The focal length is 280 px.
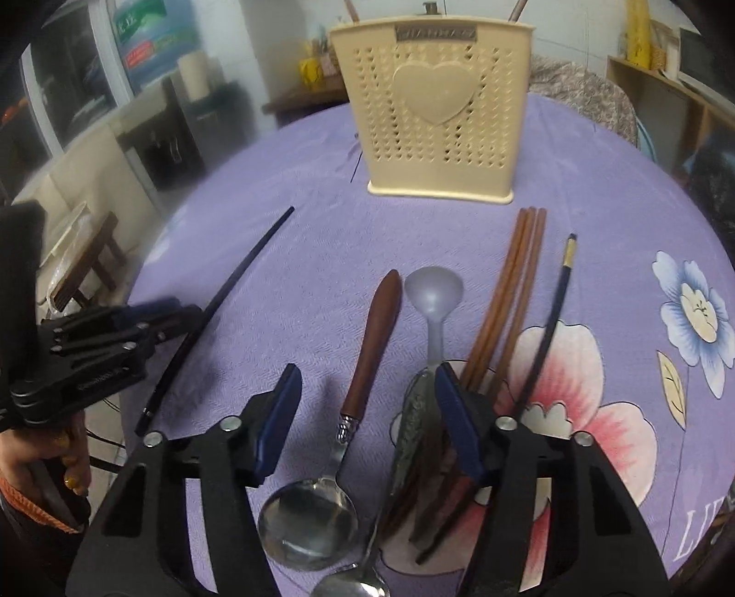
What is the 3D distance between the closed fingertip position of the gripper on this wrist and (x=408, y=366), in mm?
27

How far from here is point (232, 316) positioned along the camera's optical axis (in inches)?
7.38

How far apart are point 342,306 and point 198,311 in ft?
0.330

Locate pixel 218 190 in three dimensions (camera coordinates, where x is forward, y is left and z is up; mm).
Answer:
(323, 201, 142)

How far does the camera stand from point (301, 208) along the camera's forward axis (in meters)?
0.253

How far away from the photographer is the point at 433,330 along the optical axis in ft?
0.517

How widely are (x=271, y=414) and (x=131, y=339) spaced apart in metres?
0.100

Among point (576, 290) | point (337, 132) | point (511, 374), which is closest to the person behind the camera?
point (511, 374)

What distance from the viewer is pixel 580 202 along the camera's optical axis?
20.3 centimetres

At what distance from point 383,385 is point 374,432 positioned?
25 mm

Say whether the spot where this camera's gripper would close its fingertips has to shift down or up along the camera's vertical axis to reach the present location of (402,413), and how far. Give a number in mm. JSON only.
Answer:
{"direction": "down", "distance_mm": 22}

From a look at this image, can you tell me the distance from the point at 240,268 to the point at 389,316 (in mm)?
135

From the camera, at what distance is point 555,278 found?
16.2 centimetres

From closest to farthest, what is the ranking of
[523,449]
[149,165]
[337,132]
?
[523,449]
[337,132]
[149,165]

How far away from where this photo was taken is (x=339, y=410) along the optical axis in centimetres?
13.8

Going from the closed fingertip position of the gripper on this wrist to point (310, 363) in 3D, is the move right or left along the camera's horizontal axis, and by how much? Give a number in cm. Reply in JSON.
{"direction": "left", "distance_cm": 3.4}

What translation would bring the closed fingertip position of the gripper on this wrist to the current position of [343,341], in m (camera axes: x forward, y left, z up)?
(0.033, 0.016, 0.010)

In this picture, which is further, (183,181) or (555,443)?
(183,181)

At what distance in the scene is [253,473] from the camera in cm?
6.0

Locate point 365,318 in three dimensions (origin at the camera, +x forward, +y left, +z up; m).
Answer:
(0.170, 0.002, -0.013)

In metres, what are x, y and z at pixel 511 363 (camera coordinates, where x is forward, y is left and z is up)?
(0.136, -0.078, -0.037)

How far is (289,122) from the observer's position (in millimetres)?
831

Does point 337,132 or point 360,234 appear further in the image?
point 337,132

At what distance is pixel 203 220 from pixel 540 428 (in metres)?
0.363

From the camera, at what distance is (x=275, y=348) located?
0.548 ft

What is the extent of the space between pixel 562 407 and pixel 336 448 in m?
0.121

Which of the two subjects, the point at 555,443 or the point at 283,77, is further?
the point at 283,77
